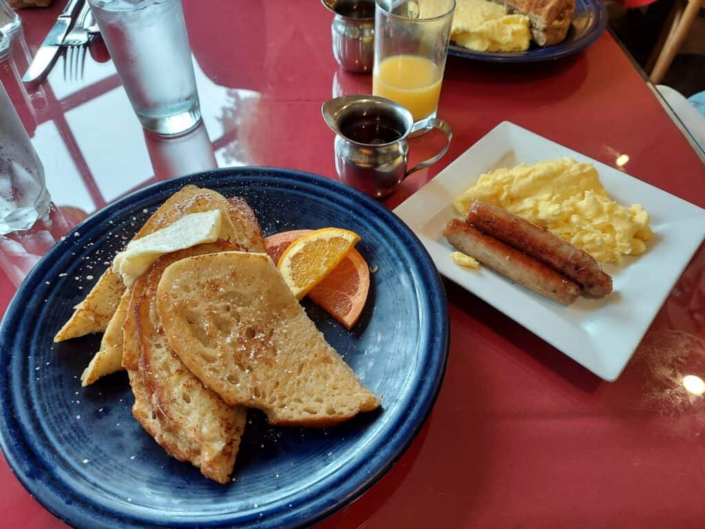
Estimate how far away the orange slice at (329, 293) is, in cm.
33.9
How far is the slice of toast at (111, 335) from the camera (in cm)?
29.1
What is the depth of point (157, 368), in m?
0.276
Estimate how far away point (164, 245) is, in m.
0.314
